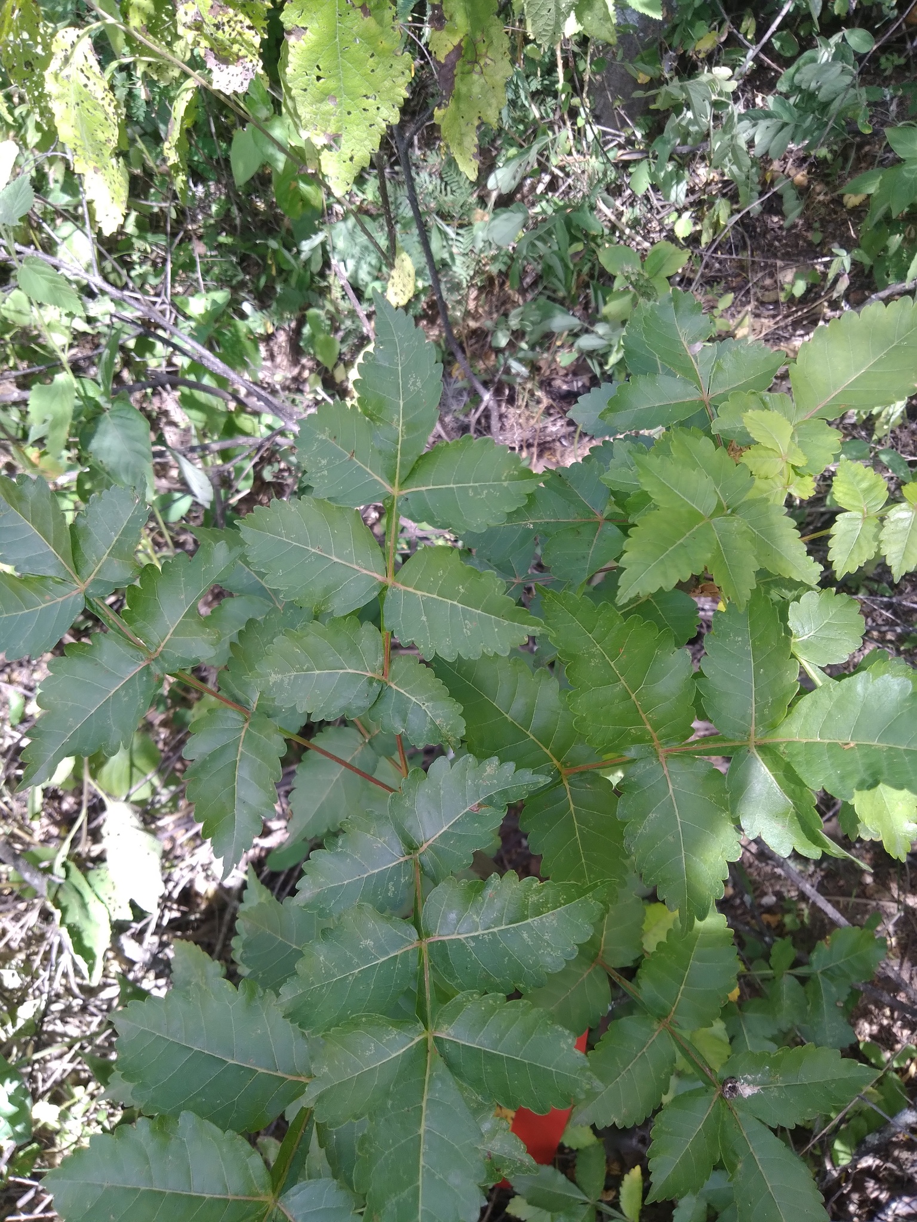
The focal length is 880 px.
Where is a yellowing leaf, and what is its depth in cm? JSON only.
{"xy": [89, 125], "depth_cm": 42.5}
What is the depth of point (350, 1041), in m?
0.259
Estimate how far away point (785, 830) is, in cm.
28.5
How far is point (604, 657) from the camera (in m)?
0.302
